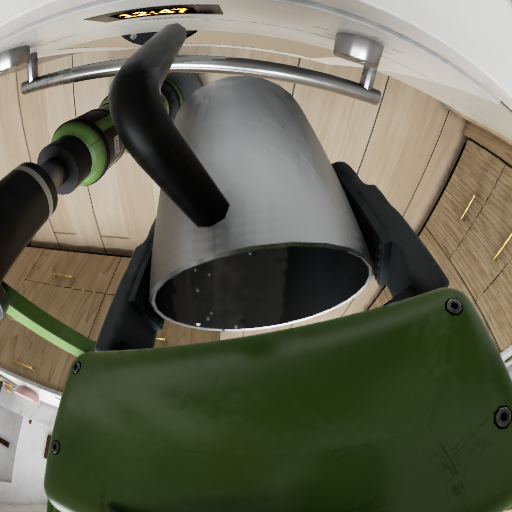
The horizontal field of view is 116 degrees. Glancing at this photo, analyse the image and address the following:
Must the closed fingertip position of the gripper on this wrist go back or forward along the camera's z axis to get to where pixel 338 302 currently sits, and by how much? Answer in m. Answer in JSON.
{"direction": "back", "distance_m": 0.020}

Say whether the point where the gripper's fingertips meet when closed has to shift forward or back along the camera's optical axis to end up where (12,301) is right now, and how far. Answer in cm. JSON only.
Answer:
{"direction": "forward", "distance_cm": 8.5}

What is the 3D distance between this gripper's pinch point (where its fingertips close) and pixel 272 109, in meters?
0.054

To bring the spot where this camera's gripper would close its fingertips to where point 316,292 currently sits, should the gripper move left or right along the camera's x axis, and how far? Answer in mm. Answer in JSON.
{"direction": "right", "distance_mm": 36}

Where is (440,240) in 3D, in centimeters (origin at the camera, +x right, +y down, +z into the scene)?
(95.8, -8.0, 106.7)

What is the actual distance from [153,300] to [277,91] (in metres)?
0.121

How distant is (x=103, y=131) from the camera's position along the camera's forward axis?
16.44 inches

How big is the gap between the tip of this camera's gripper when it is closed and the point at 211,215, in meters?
0.081

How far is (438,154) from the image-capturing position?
979 mm

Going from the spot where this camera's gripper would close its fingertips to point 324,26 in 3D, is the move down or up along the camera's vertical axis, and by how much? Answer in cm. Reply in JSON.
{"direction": "up", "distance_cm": 14.9}

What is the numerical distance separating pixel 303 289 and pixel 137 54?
0.134 m

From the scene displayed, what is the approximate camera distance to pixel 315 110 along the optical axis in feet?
2.908

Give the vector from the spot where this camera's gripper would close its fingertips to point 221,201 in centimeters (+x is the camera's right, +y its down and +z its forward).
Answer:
(-0.7, 1.8, -7.6)

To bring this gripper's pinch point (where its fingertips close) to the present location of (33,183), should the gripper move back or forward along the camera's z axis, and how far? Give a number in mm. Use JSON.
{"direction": "forward", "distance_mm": 121}

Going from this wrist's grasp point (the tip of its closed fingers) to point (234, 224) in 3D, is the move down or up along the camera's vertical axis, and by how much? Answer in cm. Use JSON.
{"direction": "down", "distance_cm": 2.4}

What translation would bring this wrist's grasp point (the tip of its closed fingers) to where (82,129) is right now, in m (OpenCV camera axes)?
(-0.341, -0.217, 0.230)

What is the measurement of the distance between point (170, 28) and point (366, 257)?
0.109m

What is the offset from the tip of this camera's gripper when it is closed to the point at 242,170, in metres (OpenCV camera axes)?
(-0.002, 0.006, -0.066)

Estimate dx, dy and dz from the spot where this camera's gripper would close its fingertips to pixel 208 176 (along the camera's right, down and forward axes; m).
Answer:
(-0.009, 0.013, -0.083)

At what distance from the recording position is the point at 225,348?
49 mm
